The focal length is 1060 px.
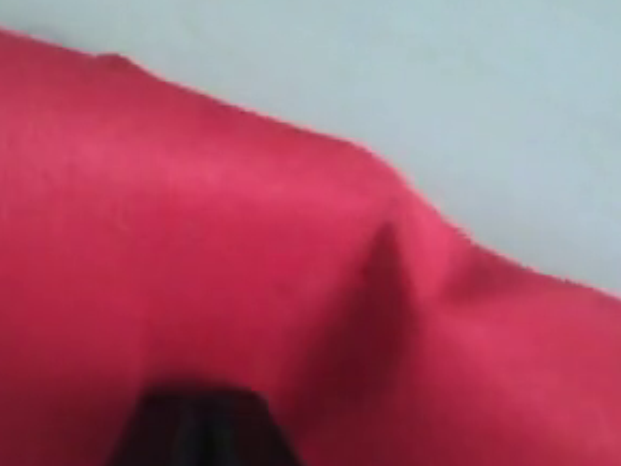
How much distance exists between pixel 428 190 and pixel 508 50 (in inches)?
0.97

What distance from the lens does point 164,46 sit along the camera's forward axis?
0.165 metres

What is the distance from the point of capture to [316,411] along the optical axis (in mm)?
138

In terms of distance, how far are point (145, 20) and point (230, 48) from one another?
0.015 meters

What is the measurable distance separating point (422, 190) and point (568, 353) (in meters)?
0.035

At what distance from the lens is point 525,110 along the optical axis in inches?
6.37

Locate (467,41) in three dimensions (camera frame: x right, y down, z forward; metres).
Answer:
(0.024, -0.029, 0.164)

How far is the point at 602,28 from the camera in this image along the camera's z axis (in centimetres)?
16.3

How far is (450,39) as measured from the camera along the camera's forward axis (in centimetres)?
16.4

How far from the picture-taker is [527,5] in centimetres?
16.4

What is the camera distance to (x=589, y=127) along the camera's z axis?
0.529 feet

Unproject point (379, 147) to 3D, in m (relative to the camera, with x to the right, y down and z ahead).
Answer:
(0.010, -0.013, 0.162)

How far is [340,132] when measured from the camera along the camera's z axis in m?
0.162

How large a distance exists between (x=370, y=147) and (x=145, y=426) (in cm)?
7.0

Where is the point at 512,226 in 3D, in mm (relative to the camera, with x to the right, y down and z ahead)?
(29, -1, 159)

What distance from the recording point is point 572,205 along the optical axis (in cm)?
15.9

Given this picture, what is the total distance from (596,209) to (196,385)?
0.065 meters
